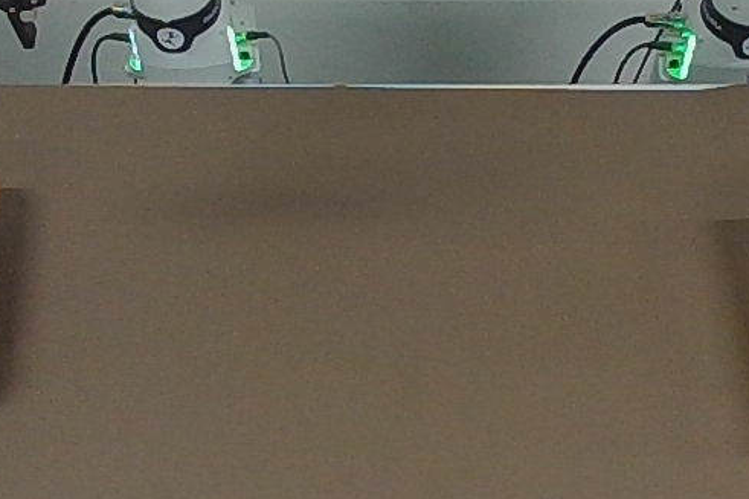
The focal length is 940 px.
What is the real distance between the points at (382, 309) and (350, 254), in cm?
8.4
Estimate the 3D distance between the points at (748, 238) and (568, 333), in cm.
25.7
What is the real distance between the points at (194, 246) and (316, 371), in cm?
22.8
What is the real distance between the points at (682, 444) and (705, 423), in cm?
3.8
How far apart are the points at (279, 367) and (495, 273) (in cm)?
26.4
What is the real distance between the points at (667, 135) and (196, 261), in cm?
60.9
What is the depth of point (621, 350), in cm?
101.5
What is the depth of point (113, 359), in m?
1.00
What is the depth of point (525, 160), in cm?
117.4
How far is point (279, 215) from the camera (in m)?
1.12
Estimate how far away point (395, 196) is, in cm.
113.8
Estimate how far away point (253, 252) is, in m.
1.08
